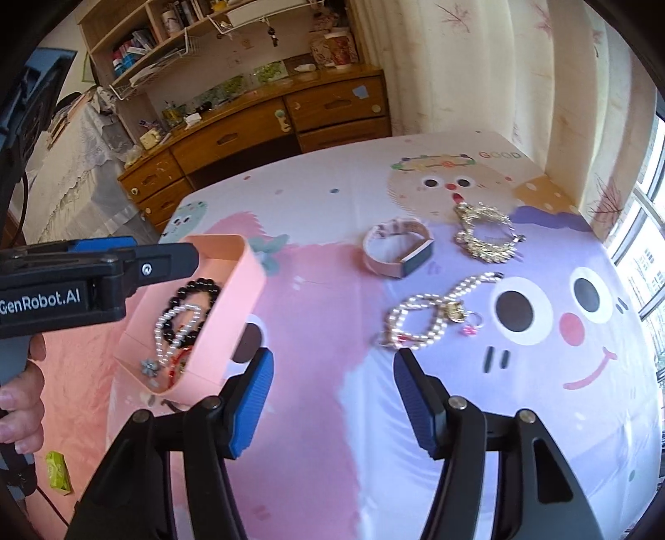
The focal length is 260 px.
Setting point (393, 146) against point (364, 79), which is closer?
point (393, 146)

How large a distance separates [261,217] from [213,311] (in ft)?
0.585

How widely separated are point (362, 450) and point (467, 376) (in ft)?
0.310

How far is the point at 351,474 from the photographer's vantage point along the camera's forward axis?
14.4cm

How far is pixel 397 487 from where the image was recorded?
131 mm

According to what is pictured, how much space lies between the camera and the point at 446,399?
0.246ft

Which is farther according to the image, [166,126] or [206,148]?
[166,126]

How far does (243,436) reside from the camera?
2.57 inches

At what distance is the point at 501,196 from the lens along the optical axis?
25.5 centimetres

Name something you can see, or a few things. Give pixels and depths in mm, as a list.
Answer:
- counter (324,416): 173 mm

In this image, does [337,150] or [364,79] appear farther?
[364,79]

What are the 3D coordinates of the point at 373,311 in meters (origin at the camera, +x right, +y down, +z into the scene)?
(0.034, 0.021, 0.214)

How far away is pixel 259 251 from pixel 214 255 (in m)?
0.062

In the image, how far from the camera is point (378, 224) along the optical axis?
0.245 m

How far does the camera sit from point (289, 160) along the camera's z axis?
41.9 cm

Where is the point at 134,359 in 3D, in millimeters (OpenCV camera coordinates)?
(-232, 86, 220)

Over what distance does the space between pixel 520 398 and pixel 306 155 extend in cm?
46.0

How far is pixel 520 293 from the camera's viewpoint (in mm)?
185
